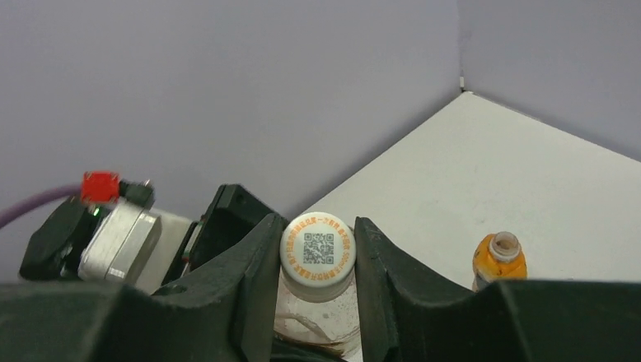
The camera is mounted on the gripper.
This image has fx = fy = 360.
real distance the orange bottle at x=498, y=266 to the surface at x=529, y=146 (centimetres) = 43.6
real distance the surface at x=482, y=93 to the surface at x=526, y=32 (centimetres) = 21.4
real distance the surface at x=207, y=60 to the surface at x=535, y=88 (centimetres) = 65.3
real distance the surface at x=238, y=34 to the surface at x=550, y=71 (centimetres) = 59.4
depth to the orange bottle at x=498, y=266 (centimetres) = 40.8
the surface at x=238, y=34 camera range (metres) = 0.544
